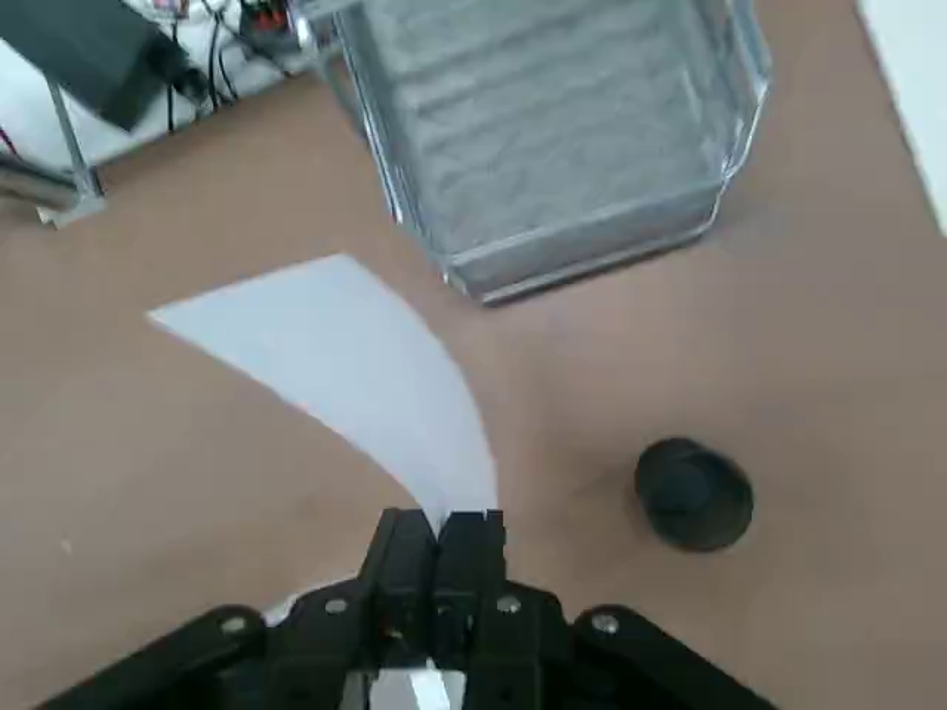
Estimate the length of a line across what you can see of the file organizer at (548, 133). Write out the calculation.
Physical size ≈ 27.4 cm
Edge pixels: (372, 152), (749, 152)
Size in the image = 749 - 372 = 377 px
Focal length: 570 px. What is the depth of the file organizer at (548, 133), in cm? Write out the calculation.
Distance = focal length * physical size / size in the image = 570 * 27.4 / 377 = 41.4 cm
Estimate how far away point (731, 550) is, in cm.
57.3
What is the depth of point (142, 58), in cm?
61.8
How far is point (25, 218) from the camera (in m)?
0.689
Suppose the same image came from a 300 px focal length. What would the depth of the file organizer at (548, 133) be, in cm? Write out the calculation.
Distance = focal length * physical size / size in the image = 300 * 27.4 / 377 = 21.8 cm
